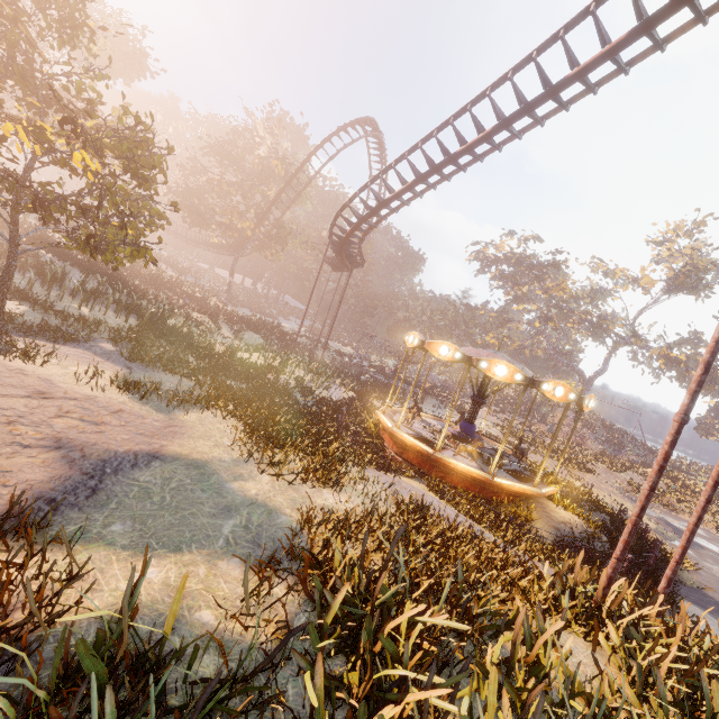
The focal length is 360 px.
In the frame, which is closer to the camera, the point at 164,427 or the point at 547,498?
the point at 164,427

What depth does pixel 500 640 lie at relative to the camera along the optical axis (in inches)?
165

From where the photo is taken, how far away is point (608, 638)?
5.71 metres

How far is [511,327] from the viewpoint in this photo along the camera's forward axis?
249 ft

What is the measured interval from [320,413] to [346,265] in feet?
44.3

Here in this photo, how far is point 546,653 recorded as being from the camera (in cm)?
428

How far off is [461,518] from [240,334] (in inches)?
1012

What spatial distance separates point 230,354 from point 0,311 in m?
11.1

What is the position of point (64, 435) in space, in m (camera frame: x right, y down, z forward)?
(-4.99, 1.28, 6.08)

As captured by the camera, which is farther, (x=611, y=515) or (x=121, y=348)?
(x=611, y=515)

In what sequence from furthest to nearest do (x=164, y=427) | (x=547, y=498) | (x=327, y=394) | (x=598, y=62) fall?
(x=327, y=394), (x=547, y=498), (x=598, y=62), (x=164, y=427)

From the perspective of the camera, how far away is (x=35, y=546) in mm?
3902

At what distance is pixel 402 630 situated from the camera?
398cm

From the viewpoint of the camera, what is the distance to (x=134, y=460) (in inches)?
240

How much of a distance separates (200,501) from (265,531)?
3.76 ft

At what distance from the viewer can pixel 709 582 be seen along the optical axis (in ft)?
49.1

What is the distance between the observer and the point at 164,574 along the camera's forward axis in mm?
4125

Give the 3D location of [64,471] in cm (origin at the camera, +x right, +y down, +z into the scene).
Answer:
(-428, 162, 522)

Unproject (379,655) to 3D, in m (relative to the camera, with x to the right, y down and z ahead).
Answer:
(0.20, 3.06, 3.72)

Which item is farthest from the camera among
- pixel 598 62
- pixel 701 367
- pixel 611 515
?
pixel 611 515

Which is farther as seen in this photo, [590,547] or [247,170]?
[247,170]

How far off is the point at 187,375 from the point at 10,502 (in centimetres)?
818

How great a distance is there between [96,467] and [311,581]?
3.73 meters
